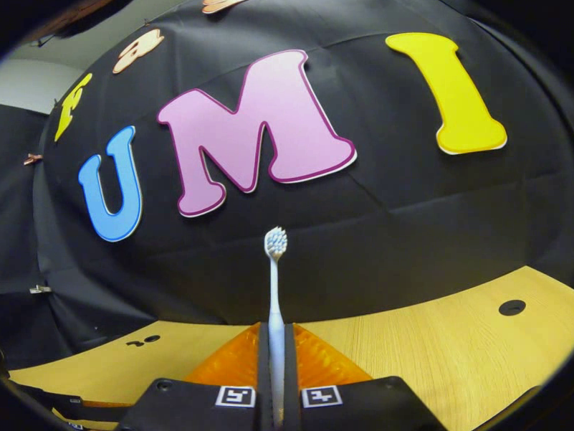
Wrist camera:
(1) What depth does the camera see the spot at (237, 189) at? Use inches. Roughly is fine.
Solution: 16 inches
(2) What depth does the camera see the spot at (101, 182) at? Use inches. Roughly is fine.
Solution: 19 inches
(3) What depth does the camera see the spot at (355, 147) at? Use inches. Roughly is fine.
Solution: 14 inches
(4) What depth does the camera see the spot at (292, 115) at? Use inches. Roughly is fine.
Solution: 15 inches
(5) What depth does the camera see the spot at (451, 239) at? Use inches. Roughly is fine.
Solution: 13 inches
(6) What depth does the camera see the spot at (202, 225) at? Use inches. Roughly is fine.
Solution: 18 inches
